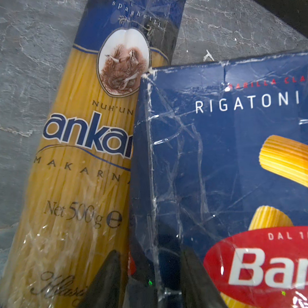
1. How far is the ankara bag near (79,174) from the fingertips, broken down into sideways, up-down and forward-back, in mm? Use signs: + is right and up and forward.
-42, 25, 38
